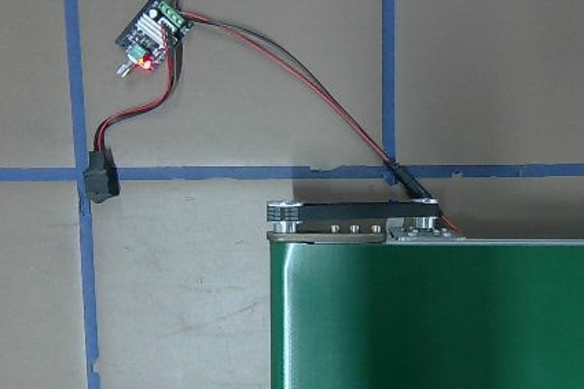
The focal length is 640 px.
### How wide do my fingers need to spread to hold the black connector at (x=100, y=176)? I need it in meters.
0.024 m

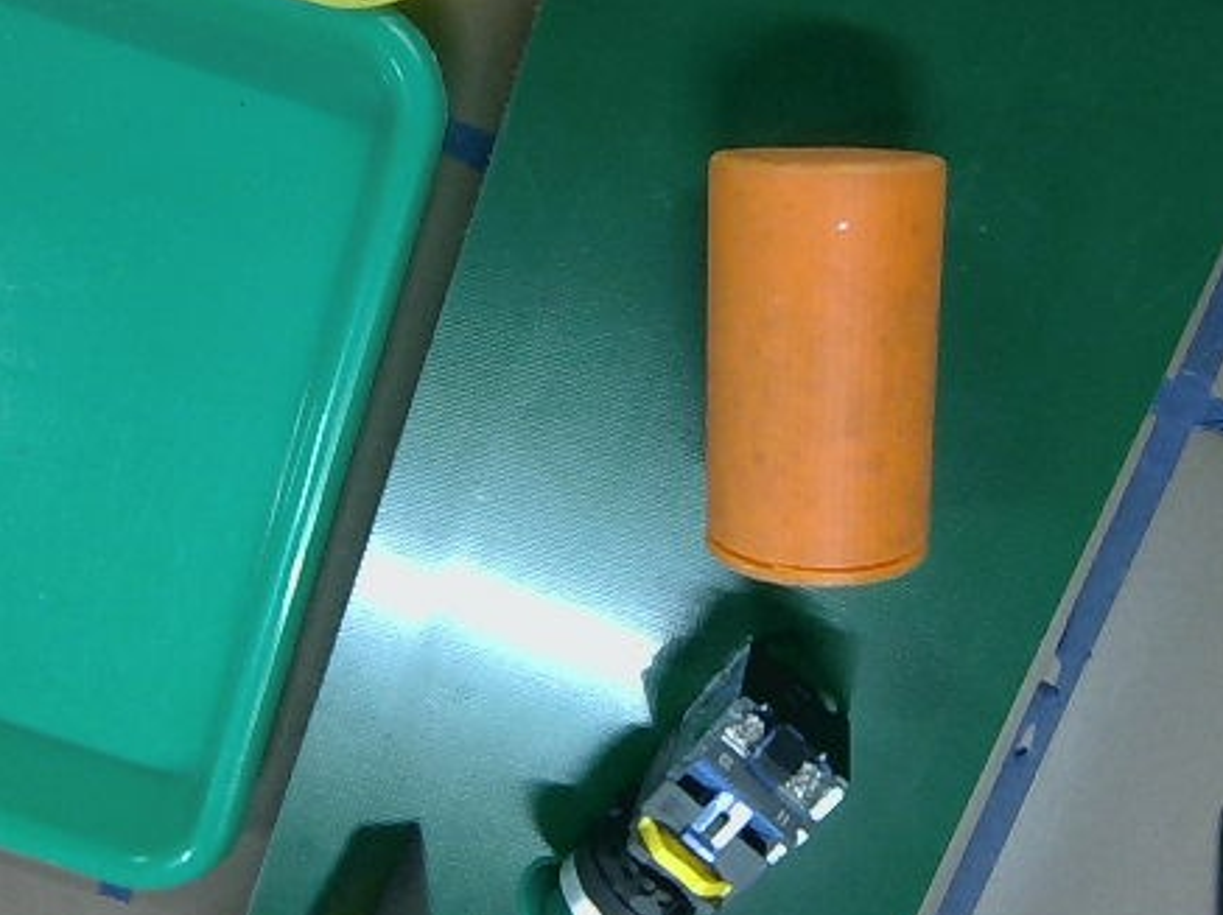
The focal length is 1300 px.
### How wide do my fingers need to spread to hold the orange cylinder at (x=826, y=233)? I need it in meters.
0.043 m

